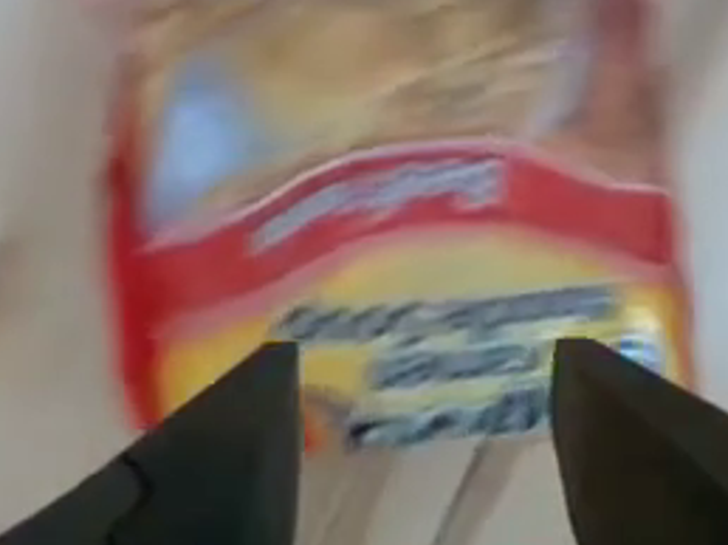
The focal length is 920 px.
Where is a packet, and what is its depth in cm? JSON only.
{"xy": [390, 201], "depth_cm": 16.9}
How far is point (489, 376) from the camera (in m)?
0.175
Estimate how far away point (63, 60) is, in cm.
19.6
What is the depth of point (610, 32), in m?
0.185
